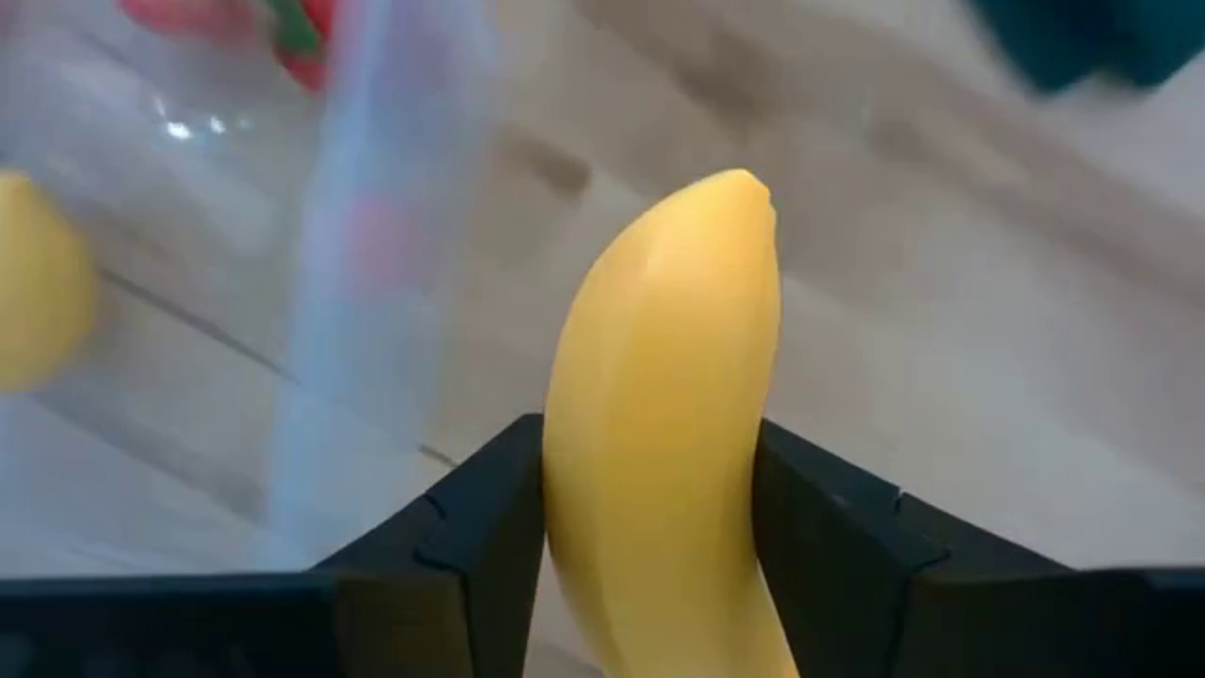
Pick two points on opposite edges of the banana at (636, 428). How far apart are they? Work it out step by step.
Actual size ≈ 3.2 cm
Edges: (544, 432), (757, 423)
Size in the image = √((757 - 544)² + (432 - 423)²) = 213 px
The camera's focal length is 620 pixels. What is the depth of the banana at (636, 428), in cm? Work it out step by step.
Distance from the camera = focal length · actual size / size in the image = 620 · 3.2 / 213 = 9.3 cm
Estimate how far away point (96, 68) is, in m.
0.161
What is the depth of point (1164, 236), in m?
0.147
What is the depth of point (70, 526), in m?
0.182
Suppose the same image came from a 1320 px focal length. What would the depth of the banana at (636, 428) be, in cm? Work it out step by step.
Distance from the camera = focal length · actual size / size in the image = 1320 · 3.2 / 213 = 19.8 cm
